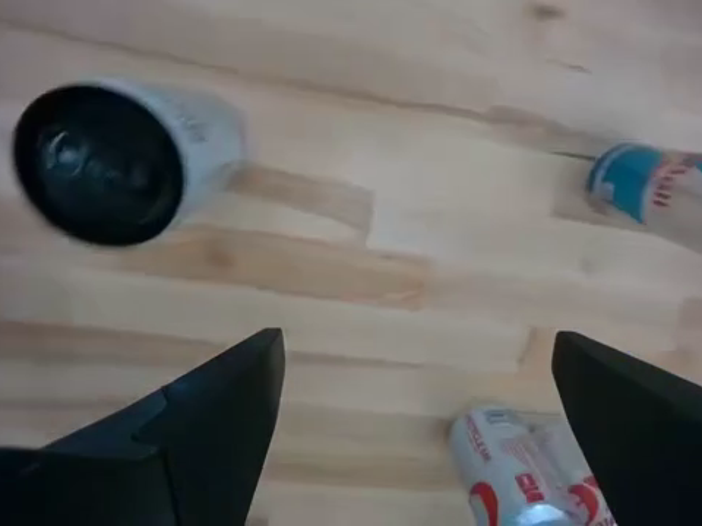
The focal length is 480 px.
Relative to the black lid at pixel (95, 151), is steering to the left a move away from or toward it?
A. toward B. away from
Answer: A
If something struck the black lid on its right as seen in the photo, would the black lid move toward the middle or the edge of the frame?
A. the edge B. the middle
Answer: A
